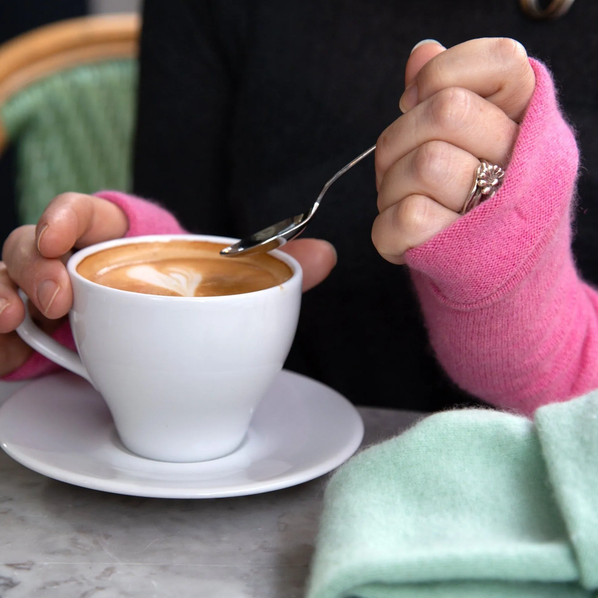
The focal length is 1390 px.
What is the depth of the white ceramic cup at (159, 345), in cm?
52.1
